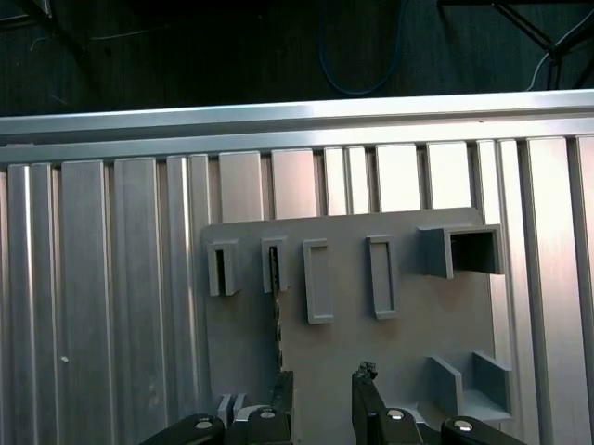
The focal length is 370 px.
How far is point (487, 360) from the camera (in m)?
0.25
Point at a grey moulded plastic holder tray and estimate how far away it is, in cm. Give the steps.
Position in the image: (366, 296)
Opposite edges: (208, 338), (491, 319)
Size in pixels = √((491 − 208)² + (338 − 319)²) = 284 px
True size ≈ 20.8 cm
Distance from the camera = focal length × true size / size in pixels = 370 × 20.8 / 284 = 27.1 cm
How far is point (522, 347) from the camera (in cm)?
27.6
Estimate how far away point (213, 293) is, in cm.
24.3
